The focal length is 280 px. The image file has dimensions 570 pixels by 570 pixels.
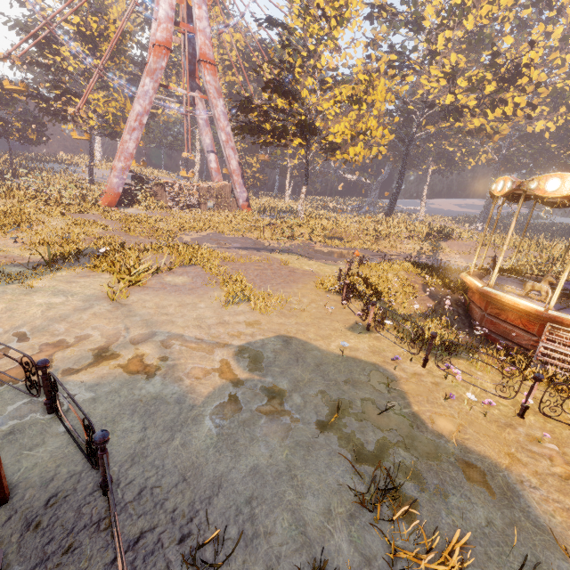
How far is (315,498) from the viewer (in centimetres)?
382

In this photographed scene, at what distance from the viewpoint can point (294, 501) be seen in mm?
3734

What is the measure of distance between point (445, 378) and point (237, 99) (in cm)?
5716

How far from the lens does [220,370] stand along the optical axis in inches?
242

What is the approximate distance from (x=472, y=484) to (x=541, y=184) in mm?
8663

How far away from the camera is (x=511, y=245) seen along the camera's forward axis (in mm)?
27531

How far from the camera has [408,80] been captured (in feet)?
97.7

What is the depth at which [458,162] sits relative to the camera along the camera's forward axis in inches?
2135

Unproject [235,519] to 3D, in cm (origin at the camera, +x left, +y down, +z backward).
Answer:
(60, 286, -347)

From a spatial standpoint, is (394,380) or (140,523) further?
(394,380)

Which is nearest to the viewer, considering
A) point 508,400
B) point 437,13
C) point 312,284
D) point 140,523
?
point 140,523

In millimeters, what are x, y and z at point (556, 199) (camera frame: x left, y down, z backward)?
(-10906, -3420, -11461)

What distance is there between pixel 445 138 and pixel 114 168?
53458 mm

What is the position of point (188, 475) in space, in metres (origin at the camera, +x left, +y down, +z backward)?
(1.33, 2.62, -3.93)

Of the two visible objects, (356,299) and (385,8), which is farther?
(385,8)

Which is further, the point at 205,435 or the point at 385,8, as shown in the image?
the point at 385,8

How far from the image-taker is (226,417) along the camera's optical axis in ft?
16.4

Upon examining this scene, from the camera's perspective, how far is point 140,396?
520 centimetres

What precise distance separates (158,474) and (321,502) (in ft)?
7.33

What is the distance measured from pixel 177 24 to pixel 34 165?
38405 mm

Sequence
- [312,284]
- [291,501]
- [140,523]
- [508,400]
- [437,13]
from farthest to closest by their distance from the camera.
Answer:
[437,13] → [312,284] → [508,400] → [291,501] → [140,523]

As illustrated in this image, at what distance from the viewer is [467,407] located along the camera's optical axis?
5.82 metres

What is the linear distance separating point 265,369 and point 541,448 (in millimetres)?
5319
